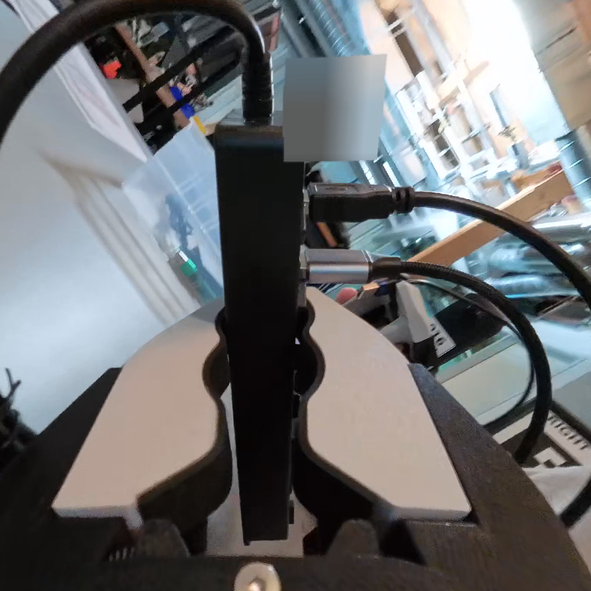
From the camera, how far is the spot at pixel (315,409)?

Around 81 mm.

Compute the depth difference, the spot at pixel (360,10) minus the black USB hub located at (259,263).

The spot at pixel (360,10) is farther by 4440 mm.

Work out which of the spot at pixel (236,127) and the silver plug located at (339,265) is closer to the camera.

The spot at pixel (236,127), it seems.

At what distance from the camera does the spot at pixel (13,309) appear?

The spot at pixel (13,309) sits about 155 mm away.

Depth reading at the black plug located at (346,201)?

122 mm or so.

